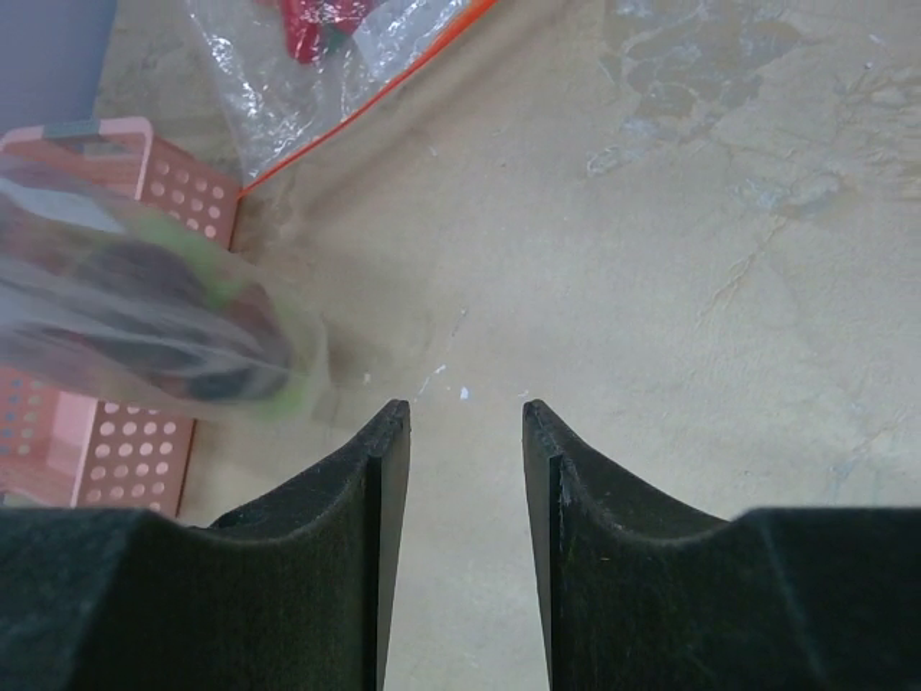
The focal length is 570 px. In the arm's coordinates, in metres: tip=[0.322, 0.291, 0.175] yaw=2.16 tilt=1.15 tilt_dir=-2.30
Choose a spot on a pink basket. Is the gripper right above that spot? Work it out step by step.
Pink basket: pixel (94, 432)
Going straight down, the gripper lands at: (619, 436)
Offset right in the picture ≈ -0.324 m
Offset up in the picture ≈ 0.008 m
Picture right, in the arm's axes = (cos(yaw), sin(yaw)) = (cos(2.16), sin(2.16)) = (-0.556, 0.831)
Picture up, in the arm's axes = (-sin(yaw), cos(yaw)) = (-0.831, -0.556)
Move = offset right × picture right + offset up × picture up = -0.324 × (-0.556, 0.831) + 0.008 × (-0.831, -0.556) = (0.173, -0.274) m
Target = tip + move = (0.322, 0.291) + (0.173, -0.274) = (0.495, 0.017) m
Distance to move = √(0.173² + (-0.274)²) = 0.324 m
Lined up (within 0.02 m)? 0.324 ≥ 0.02, so no
